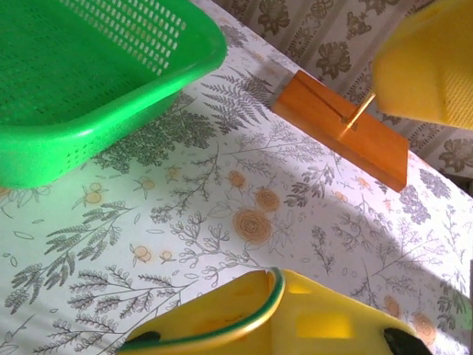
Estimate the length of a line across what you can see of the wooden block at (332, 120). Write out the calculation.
Actual size ≈ 20.8 cm
Edge pixels: (285, 89), (406, 168)
Apparent size = √((406 − 285)² + (168 − 89)²) = 145 px
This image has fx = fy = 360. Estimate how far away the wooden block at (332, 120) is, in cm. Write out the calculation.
Depth = focal length × actual size / apparent size = 360 × 20.8 / 145 = 51.6 cm
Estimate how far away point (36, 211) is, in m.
0.262
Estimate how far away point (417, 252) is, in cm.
42.9
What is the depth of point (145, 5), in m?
0.378
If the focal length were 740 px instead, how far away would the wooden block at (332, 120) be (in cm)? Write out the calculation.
Depth = focal length × actual size / apparent size = 740 × 20.8 / 145 = 106.2 cm
